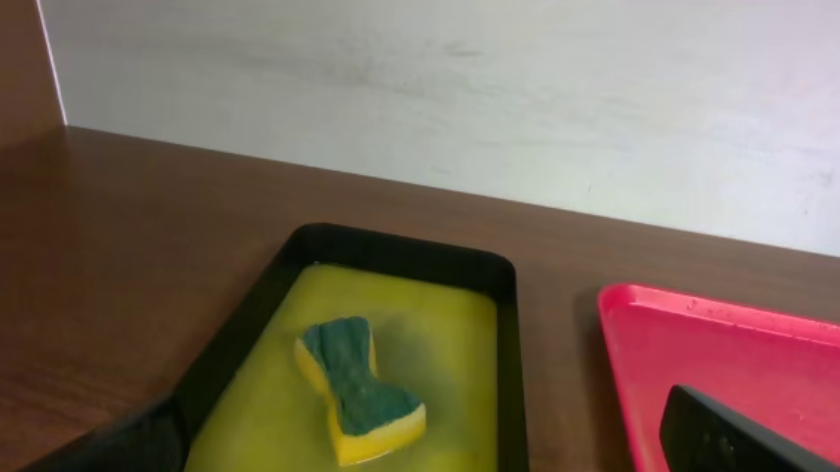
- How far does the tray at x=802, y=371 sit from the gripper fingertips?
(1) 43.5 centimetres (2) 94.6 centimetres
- 1
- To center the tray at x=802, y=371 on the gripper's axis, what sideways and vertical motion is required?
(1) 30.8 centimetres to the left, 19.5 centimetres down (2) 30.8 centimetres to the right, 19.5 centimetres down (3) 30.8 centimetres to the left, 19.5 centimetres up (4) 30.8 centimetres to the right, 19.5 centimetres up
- 2
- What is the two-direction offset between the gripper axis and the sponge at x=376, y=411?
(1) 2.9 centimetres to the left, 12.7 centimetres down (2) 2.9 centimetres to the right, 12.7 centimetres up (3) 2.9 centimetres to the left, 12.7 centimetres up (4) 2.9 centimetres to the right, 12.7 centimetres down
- 1
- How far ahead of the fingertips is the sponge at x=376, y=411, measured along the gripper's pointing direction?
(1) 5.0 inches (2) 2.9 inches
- 1
